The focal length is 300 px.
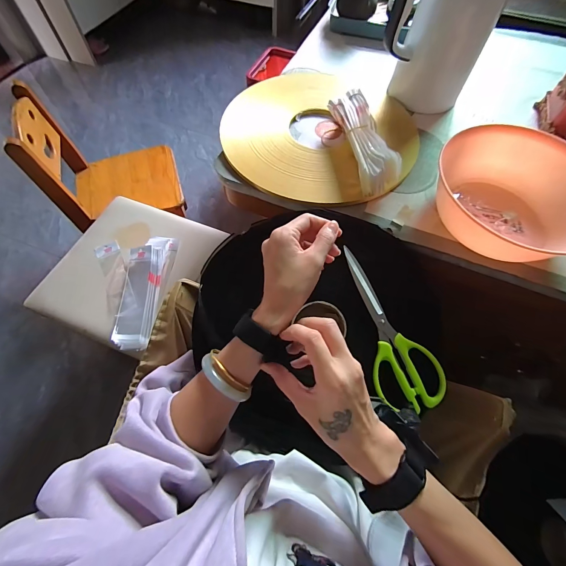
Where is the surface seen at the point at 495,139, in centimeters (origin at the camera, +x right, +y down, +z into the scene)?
(34.7, -23.5, 48.7)

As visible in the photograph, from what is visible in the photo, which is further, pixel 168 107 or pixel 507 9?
pixel 168 107

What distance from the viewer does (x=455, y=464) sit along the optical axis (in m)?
0.437

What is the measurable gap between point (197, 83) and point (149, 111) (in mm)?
329

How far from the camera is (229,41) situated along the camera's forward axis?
1.730 meters

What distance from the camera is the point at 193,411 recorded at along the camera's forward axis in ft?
0.945

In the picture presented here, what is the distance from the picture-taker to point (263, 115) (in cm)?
59.6

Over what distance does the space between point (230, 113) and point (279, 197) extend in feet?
0.752

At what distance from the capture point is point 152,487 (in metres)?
0.231

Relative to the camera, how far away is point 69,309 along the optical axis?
610 millimetres

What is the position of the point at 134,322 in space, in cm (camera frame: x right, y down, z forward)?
(-29.6, 7.6, 58.9)

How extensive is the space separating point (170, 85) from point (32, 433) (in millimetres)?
1647

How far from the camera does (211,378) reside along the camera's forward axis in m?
0.293

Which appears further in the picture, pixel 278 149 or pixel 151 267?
pixel 151 267

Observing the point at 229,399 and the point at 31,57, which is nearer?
the point at 229,399

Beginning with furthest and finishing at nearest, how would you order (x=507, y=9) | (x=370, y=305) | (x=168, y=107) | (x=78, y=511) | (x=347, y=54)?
(x=168, y=107) → (x=507, y=9) → (x=347, y=54) → (x=370, y=305) → (x=78, y=511)

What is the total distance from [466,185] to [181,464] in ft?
1.930

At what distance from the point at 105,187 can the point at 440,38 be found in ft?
2.965

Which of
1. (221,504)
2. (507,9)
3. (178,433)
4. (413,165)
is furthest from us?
(507,9)

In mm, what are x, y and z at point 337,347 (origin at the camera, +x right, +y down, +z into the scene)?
(48, 57, 268)

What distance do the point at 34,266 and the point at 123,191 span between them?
1.785 feet

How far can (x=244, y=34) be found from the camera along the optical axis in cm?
175.0

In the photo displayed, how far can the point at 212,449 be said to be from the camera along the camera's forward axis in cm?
29.9
